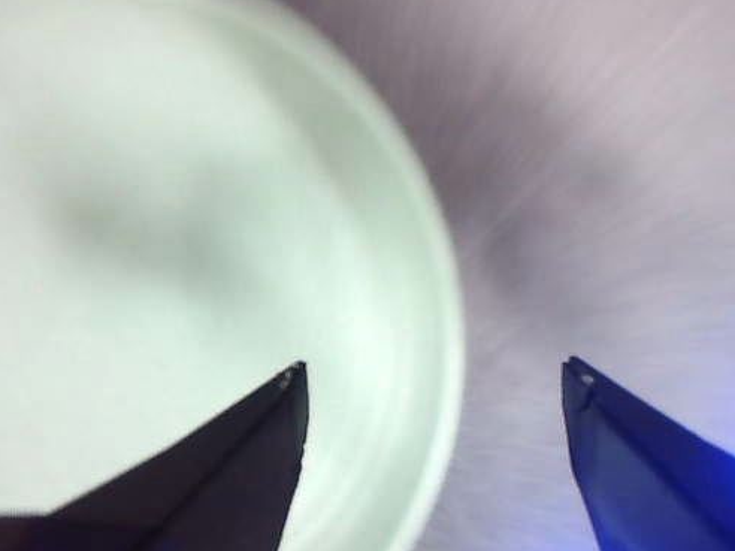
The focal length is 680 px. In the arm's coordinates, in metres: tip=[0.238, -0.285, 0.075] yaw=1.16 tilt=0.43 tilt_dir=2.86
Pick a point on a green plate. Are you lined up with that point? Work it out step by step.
Green plate: pixel (172, 262)
Spot straight below the gripper: (447, 358)
Gap right in the image ≈ -0.079 m
Gap up in the image ≈ 0.027 m
Image right, in the arm's axes = (cos(yaw), sin(yaw)) = (cos(1.16), sin(1.16)) = (0.399, 0.917)
Image up, in the arm's axes = (-sin(yaw), cos(yaw)) = (-0.917, 0.399)
Move = gap right × image right + gap up × image up = -0.079 × (0.399, 0.917) + 0.027 × (-0.917, 0.399) = (-0.056, -0.062) m
Goal = tip + move = (0.238, -0.285) + (-0.056, -0.062) = (0.182, -0.347) m
Distance to move = √((-0.056)² + (-0.062)²) = 0.084 m
Lined up (within 0.02 m)? 0.084 ≥ 0.02, so no
